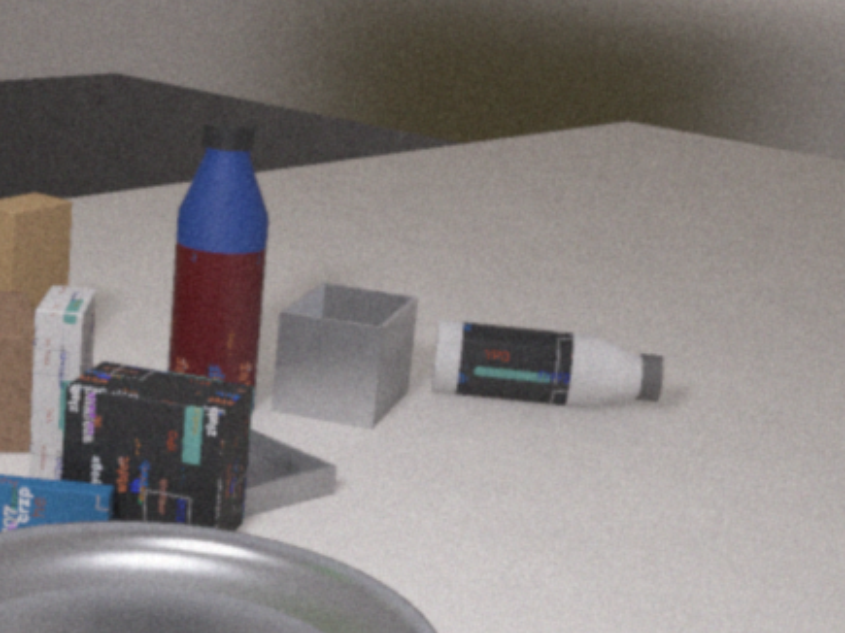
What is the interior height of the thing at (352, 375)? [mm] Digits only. 60
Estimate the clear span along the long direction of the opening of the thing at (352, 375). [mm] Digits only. 81
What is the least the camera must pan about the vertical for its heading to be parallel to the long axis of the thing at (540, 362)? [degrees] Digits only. 89
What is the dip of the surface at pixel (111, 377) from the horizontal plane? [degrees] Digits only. 0
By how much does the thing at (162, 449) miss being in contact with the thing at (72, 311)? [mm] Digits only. 14
